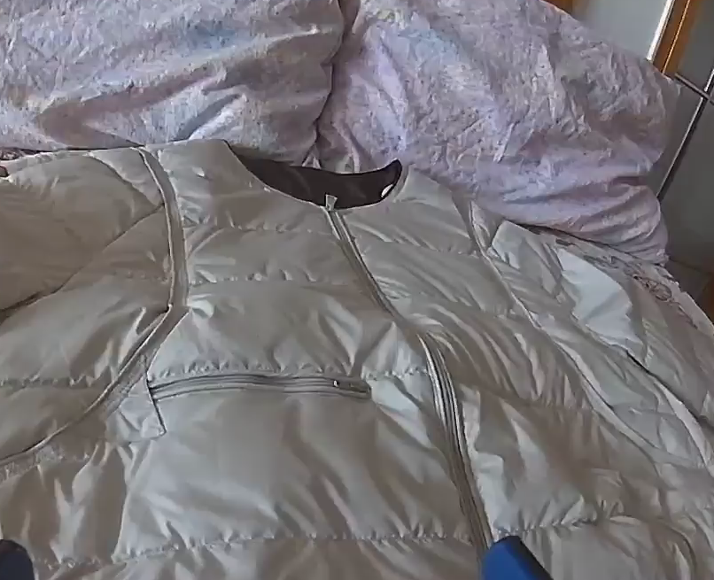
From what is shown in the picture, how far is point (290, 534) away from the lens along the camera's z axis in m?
0.208

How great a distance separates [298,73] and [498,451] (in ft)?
1.556

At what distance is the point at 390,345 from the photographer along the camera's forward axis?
32.7cm

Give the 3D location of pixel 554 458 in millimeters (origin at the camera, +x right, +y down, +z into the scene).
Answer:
(121, 94, 301)

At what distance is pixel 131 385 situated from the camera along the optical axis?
0.874 feet

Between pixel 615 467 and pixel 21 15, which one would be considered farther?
pixel 21 15

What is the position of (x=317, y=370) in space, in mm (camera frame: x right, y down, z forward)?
(-22, 45, 301)

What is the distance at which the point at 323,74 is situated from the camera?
2.045 feet

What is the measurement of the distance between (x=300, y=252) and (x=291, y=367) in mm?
151

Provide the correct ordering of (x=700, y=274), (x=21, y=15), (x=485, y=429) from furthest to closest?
1. (x=700, y=274)
2. (x=21, y=15)
3. (x=485, y=429)

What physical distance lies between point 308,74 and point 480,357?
0.403m

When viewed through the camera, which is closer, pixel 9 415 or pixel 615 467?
pixel 9 415

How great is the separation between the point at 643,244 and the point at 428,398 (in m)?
0.649

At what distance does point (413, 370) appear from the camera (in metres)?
0.318

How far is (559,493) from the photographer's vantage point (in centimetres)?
27.9

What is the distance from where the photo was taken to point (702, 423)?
18.77 inches

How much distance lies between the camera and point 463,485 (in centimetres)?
27.2

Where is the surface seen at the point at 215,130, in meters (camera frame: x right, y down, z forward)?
(-0.146, -0.178, 0.565)

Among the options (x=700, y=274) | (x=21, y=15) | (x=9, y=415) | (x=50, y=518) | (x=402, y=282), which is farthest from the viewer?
(x=700, y=274)

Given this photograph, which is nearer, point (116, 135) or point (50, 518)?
point (50, 518)

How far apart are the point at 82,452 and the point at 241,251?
0.702 ft

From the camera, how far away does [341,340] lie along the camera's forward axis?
1.062ft

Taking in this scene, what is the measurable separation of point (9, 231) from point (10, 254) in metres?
0.032
